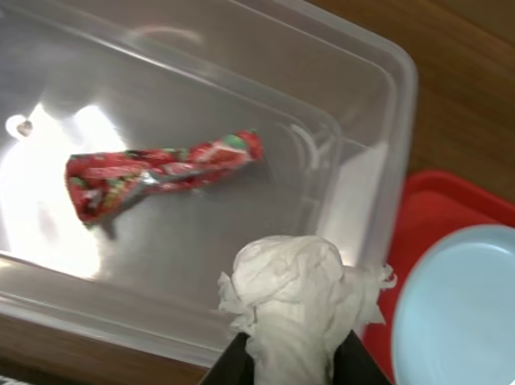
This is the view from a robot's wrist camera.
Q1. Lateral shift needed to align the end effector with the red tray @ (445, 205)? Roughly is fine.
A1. 5 inches to the right.

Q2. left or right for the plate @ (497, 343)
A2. Right.

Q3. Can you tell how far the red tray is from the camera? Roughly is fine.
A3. 12 inches.

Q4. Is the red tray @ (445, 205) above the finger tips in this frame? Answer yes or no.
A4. Yes.

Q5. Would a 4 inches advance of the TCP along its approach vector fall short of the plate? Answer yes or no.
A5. Yes.

